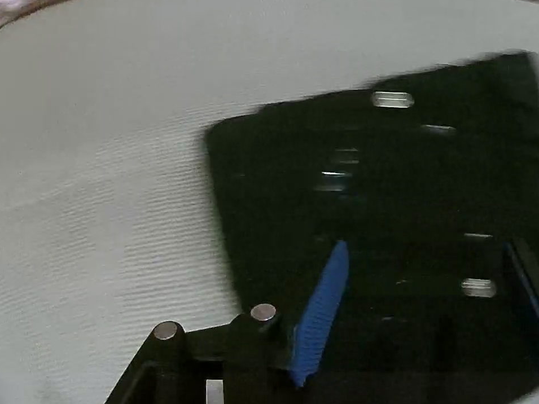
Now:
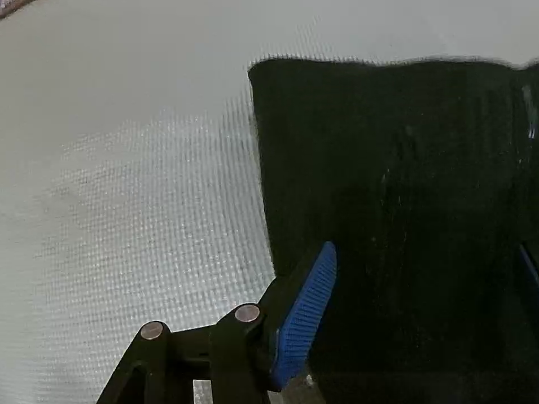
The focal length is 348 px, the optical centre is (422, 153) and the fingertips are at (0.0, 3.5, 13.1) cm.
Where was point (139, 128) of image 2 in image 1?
[145, 137]
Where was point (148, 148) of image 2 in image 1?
[151, 156]
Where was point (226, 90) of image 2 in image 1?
[228, 107]
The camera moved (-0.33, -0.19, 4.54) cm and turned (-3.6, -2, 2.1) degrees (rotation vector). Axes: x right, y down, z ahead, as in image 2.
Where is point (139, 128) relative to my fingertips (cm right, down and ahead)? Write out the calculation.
In image 1: (145, 137)
Lens distortion: too large to triangulate
Depth by eye: about 16.0 cm
Right of the camera: about -17.3 cm
Down from the camera: about -1.5 cm
From the fingertips = (right, down, depth) - fingertips = (-17.3, -1.5, 16.0) - (0.0, 3.5, 13.1) = (-17.3, -5.0, 2.9) cm
Between the fingers? no
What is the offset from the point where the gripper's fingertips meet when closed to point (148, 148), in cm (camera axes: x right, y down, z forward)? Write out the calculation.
In image 1: (151, 156)
Lens distortion: too large to triangulate
Depth by eye: about 15.6 cm
Right of the camera: about -15.9 cm
Down from the camera: about -0.3 cm
From the fingertips = (right, down, depth) - fingertips = (-15.9, -0.3, 15.6) - (0.0, 3.5, 13.1) = (-15.9, -3.8, 2.5) cm
Between the fingers? no
